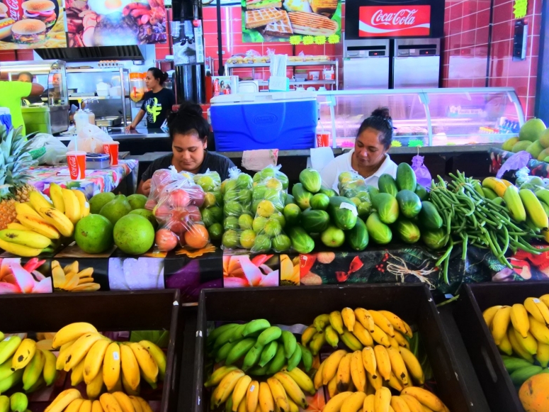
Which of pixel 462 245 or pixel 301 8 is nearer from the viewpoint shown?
pixel 462 245

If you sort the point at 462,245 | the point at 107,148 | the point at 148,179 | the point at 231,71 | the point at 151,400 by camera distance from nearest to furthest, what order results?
the point at 151,400, the point at 462,245, the point at 148,179, the point at 107,148, the point at 231,71

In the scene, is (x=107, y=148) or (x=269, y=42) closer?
(x=107, y=148)

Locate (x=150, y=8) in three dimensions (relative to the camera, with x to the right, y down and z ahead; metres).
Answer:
(-1.86, -2.96, 6.82)

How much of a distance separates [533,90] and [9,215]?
224 inches

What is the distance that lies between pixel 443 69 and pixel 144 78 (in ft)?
17.7

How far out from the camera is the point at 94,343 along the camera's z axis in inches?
56.3

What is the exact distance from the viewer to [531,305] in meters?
1.63

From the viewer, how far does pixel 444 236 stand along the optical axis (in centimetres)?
172

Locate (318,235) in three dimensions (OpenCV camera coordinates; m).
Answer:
(0.17, 0.11, 1.77)

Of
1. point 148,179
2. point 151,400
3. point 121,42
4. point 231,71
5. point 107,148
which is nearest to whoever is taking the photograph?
point 151,400

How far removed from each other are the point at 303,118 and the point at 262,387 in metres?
3.10

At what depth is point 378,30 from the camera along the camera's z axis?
7.46 metres

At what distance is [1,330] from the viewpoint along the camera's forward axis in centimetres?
164

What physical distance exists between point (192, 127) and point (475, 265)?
1868 millimetres

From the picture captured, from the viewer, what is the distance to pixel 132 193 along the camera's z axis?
3.83 metres

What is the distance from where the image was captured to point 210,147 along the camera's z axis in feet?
15.0

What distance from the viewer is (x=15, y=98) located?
334 cm

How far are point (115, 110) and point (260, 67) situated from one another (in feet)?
9.16

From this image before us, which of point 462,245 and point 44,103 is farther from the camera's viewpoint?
point 44,103

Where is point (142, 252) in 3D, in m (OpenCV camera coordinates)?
(-0.48, 0.17, 1.64)

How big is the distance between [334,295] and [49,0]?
7178mm

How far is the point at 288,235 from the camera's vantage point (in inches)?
68.0
